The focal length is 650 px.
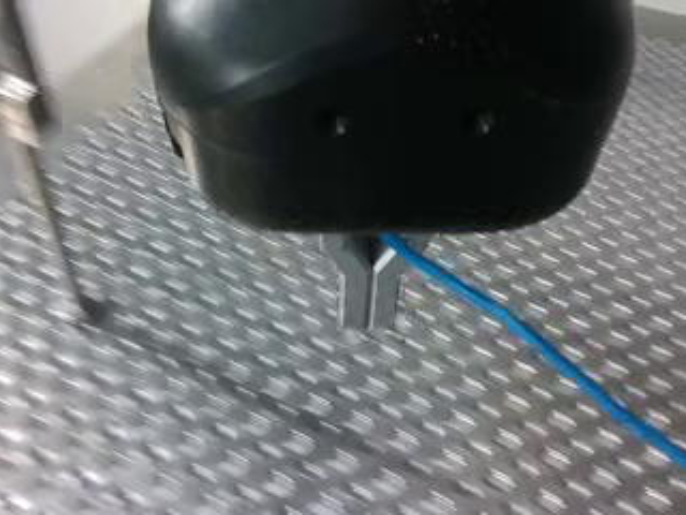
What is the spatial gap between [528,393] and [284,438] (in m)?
0.115

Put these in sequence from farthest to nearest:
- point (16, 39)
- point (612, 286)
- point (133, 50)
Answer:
1. point (133, 50)
2. point (612, 286)
3. point (16, 39)

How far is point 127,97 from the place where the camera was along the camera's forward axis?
0.438 metres

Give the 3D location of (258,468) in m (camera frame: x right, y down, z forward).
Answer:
(-0.035, 0.086, 0.263)

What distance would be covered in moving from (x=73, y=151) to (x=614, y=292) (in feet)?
1.053

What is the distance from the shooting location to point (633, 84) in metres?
0.514

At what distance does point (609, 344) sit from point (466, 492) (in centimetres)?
11.5

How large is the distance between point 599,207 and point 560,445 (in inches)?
6.85

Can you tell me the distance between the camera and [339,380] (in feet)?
0.976

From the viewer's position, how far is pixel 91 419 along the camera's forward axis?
0.272 metres

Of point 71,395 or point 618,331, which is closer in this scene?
point 71,395

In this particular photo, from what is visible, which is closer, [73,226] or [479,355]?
[479,355]

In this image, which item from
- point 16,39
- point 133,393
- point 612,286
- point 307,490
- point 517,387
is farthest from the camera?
point 612,286

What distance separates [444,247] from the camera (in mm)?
366

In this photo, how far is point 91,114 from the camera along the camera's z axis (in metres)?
0.420

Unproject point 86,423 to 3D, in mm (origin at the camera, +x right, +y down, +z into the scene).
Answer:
(-108, 70, 270)

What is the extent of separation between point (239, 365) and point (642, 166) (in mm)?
301

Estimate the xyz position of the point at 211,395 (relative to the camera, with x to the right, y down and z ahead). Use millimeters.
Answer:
(-59, 61, 285)

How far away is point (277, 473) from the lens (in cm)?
26.3

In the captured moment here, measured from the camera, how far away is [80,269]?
0.329m

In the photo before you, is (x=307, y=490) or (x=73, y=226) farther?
(x=73, y=226)

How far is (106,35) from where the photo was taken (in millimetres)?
504

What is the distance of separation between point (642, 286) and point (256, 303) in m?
0.207
